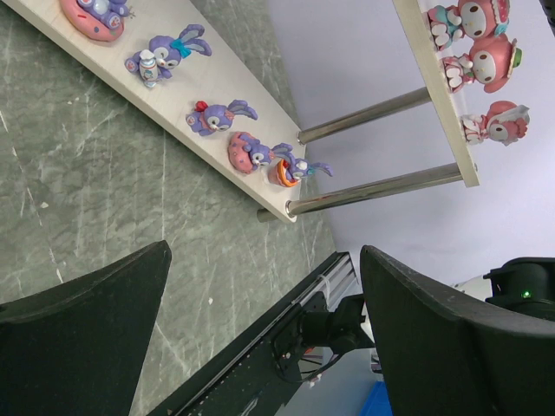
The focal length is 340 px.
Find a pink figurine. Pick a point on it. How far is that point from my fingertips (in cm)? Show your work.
Where the fingertips would meet: at (262, 250), depth ≈ 14.9 cm
Pink figurine: at (506, 121), depth ≈ 35.2 cm
Forward = object depth − fingertip depth = 35.2 − 14.9 = 20.3 cm
Right of the fingertips ≈ 24.7 cm
Down from the fingertips ≈ -11.0 cm
Total distance = √(forward² + right² + down²) = √(20.3² + 24.7² + (-11.0)²) = 33.8 cm
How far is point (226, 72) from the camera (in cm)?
50.9
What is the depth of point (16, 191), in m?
0.319
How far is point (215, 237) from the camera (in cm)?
51.8
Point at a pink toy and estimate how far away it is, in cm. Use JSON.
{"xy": [88, 25], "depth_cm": 32.2}
